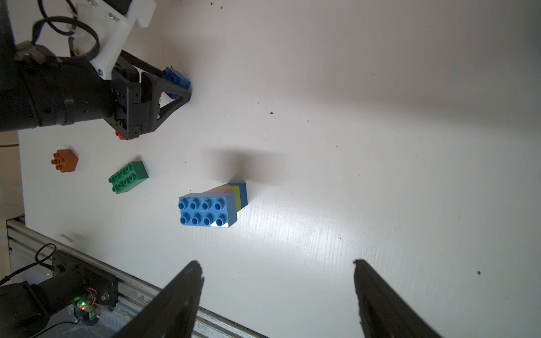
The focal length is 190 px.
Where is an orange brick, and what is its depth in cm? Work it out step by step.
Location: (65, 160)
Endpoints: (61, 171), (68, 149)
Size in the image = √((68 - 61)² + (171 - 149)²) = 23 px
Actual size ≈ 4.3 cm
Depth = focal length × actual size / size in the image = 190 × 4.3 / 23 = 35.5 cm
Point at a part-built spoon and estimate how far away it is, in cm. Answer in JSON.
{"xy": [210, 206], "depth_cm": 20.7}
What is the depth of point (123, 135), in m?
0.226
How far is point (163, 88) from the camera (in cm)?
23.2
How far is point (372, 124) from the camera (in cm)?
22.0
